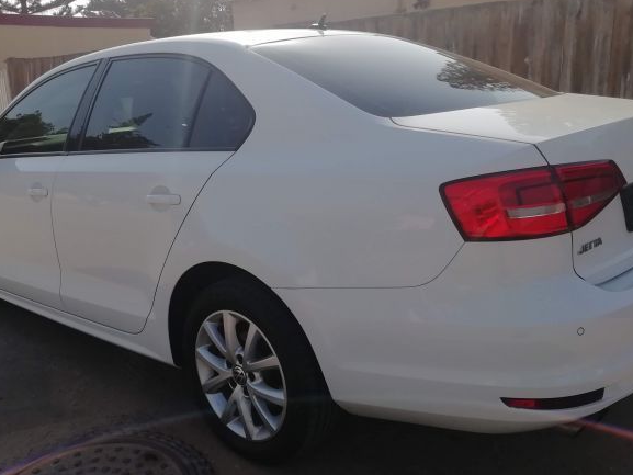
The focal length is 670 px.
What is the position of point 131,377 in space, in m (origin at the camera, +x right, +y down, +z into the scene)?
(-1.02, 0.77, 3.66)

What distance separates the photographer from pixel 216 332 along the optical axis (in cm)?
277

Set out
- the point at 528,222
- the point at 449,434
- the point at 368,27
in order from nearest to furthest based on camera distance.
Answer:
the point at 528,222 → the point at 449,434 → the point at 368,27

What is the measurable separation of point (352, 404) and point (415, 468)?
0.59 m

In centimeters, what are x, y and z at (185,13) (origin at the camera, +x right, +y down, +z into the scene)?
(-997, -1708, 5073)

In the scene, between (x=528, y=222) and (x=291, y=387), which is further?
(x=291, y=387)

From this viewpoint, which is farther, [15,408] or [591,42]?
[591,42]

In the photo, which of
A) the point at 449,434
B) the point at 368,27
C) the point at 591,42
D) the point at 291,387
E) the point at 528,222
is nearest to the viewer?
the point at 528,222

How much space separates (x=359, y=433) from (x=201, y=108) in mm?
1602

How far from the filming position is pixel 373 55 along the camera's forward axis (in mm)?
3057

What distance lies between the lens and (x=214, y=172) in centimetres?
267

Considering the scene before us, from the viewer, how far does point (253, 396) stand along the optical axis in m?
2.70

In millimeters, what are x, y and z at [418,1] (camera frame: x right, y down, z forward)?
(2548, -5915, 16918)

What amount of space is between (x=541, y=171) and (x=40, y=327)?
3.54 meters

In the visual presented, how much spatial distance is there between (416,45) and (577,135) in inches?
58.0

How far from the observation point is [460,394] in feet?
7.00

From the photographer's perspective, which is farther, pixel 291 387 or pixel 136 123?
pixel 136 123

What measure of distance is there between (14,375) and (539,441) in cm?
274

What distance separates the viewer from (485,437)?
2984 millimetres

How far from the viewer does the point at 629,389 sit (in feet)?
7.19

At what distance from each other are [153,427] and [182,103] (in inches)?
59.0

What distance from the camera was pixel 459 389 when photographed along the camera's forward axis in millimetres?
2131

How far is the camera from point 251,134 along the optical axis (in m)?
2.64
